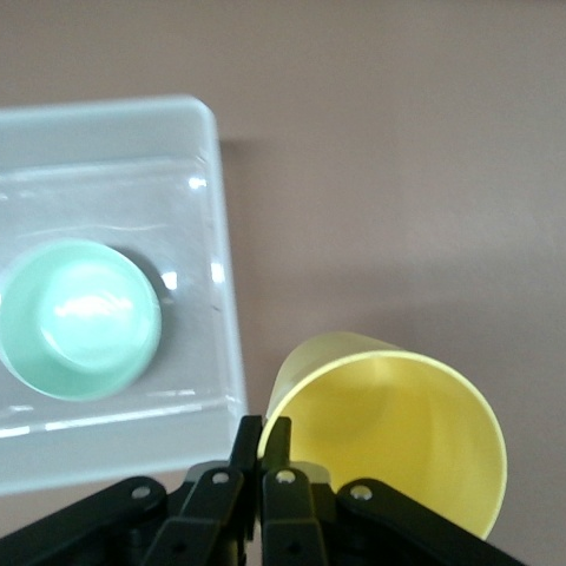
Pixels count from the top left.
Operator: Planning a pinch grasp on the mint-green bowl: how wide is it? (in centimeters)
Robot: 12.2
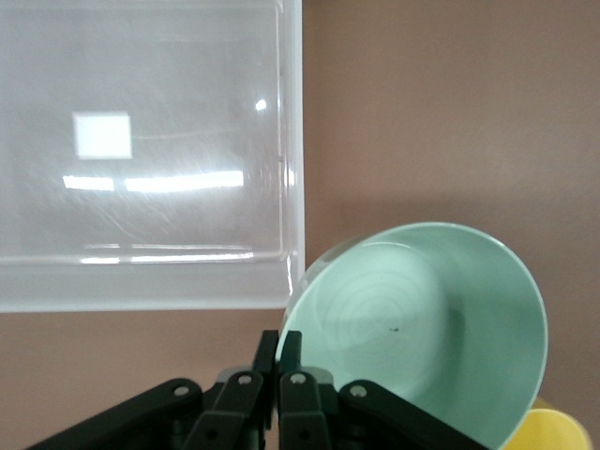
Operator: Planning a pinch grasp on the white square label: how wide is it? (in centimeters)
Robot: 4.5
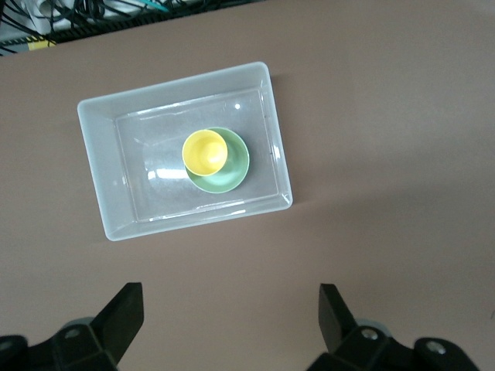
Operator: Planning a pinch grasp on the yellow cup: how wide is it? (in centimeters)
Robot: 7.5
